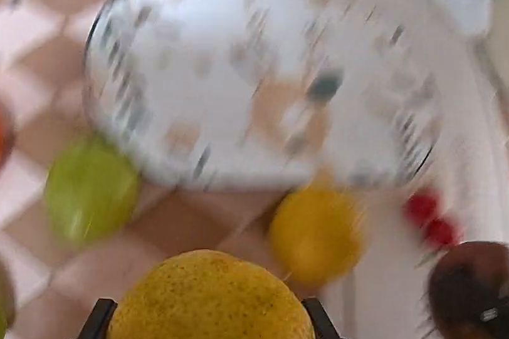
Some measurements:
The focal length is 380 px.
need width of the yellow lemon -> The yellow lemon: about 6.2cm.
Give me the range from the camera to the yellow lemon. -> I'd estimate 21.8cm.
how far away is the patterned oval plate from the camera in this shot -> I'd estimate 27.8cm.
